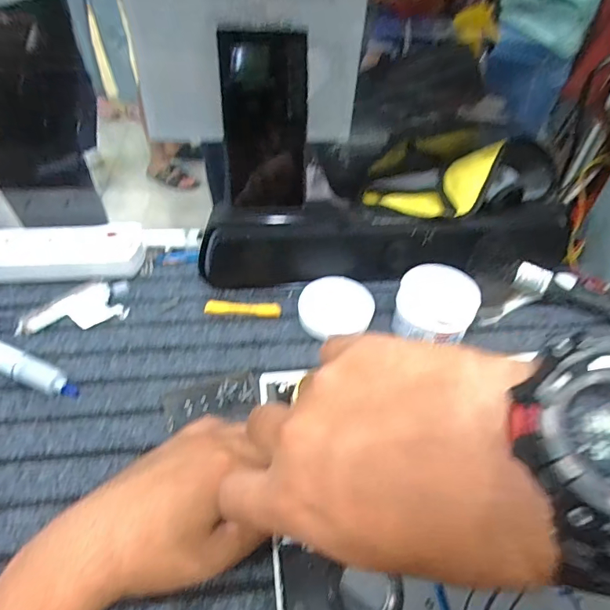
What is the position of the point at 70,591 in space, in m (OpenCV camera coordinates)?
(-0.110, 0.134, 0.205)

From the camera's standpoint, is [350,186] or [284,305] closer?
[284,305]

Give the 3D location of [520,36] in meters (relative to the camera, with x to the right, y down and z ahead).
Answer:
(0.482, -0.601, 0.979)

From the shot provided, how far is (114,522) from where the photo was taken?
0.222 m

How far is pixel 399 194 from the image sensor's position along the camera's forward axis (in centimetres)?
51.6

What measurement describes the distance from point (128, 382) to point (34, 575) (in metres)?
0.204

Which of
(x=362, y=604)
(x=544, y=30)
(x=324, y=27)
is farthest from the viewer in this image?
(x=544, y=30)

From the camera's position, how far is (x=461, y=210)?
47.8 centimetres

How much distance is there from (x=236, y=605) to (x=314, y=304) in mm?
275

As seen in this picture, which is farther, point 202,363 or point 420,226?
point 420,226

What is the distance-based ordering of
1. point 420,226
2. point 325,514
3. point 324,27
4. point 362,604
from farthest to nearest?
point 420,226, point 324,27, point 362,604, point 325,514

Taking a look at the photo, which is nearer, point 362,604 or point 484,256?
point 362,604

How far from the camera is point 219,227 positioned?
1.493ft

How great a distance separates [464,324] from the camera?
0.422 meters

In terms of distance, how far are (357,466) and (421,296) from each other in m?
0.312

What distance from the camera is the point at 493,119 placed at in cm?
85.4

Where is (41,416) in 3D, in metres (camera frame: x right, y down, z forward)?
(-0.226, 0.096, 0.375)

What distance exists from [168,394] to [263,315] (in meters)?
0.128

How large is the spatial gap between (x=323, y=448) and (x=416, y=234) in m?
0.372

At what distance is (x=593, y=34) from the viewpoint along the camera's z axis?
967 millimetres

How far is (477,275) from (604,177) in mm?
214

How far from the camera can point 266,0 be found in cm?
39.2

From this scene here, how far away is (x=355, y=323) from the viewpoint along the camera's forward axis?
45.6cm
